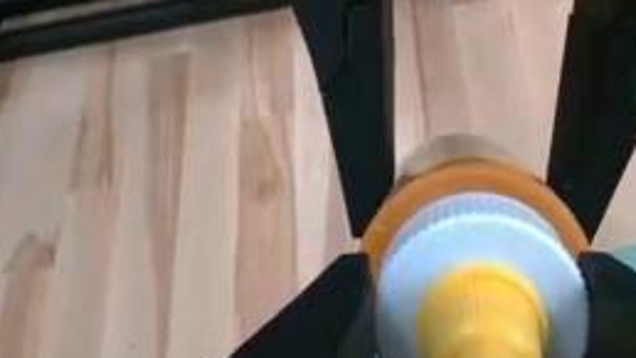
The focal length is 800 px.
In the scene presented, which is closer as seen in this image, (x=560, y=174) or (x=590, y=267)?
(x=590, y=267)

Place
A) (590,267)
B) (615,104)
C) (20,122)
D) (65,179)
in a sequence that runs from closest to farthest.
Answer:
(590,267) → (615,104) → (65,179) → (20,122)

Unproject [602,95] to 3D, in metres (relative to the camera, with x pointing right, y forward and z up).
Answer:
(0.049, 0.133, 0.014)

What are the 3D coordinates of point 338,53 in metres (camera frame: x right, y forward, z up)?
(0.004, 0.137, 0.021)

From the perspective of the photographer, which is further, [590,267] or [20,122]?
[20,122]

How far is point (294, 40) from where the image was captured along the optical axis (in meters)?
0.66

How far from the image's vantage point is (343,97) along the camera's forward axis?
0.14 meters

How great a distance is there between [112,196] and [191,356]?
0.498ft

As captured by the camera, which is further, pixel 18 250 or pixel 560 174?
pixel 18 250

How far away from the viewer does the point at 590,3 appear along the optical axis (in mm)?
144

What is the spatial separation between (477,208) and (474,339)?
20 millimetres

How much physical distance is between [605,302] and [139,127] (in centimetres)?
58.7

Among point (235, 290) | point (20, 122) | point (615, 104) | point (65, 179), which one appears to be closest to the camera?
point (615, 104)

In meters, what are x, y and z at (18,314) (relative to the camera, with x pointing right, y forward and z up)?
(-0.203, 0.580, -0.093)

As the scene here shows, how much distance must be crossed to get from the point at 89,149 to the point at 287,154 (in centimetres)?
16.2

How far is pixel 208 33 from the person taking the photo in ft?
2.26

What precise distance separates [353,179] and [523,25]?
1.637 feet

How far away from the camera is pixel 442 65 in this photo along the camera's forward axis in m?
0.61

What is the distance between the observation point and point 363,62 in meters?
0.14

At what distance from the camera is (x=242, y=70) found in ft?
2.15

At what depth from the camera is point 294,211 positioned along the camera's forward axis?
56.9 cm

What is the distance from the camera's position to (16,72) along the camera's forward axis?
719 millimetres

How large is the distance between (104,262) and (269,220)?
0.396 feet
